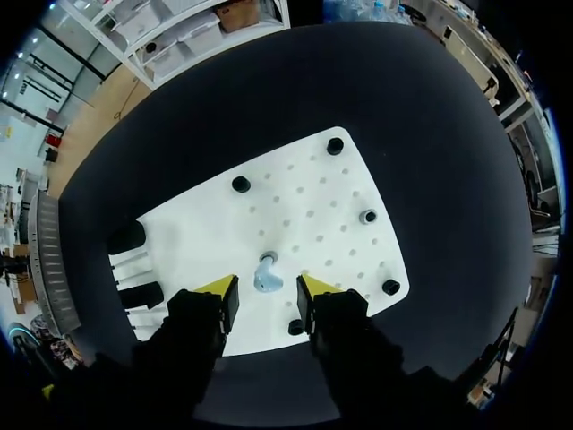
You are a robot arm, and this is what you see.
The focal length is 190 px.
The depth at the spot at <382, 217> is 0.13m.
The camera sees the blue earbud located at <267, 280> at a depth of 0.11m.
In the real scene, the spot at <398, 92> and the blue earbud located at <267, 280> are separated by 0.23m, point to point.
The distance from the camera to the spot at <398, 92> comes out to 0.15m.
